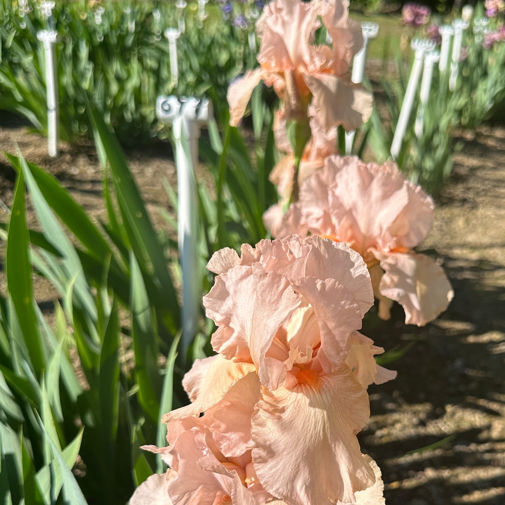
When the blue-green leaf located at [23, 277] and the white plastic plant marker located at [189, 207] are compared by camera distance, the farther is the white plastic plant marker.
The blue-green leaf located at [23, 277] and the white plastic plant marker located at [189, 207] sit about ten inches from each other.
